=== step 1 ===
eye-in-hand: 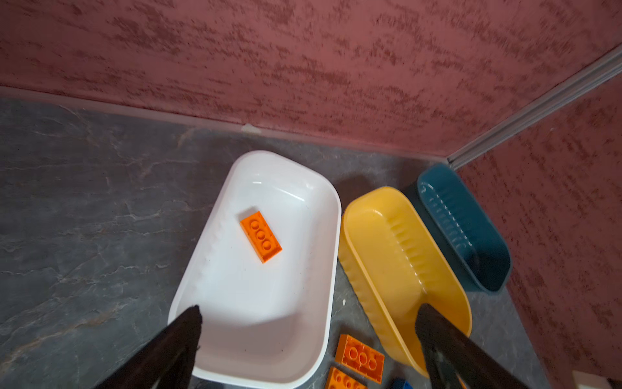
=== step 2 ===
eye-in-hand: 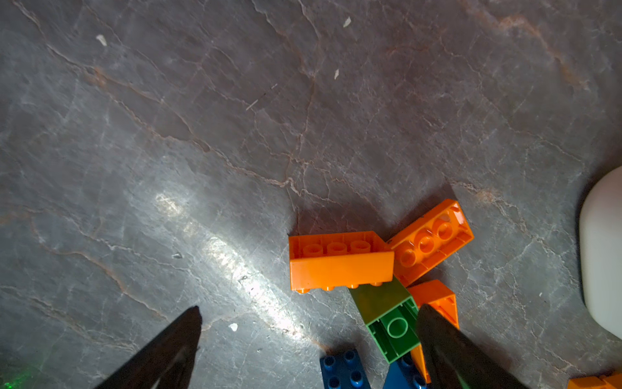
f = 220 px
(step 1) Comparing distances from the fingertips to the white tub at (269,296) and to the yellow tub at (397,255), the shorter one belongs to the white tub.
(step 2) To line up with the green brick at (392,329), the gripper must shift right.
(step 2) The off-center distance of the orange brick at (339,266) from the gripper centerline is 0.020 m right.
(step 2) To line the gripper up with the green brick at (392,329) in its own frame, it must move 0.045 m down.
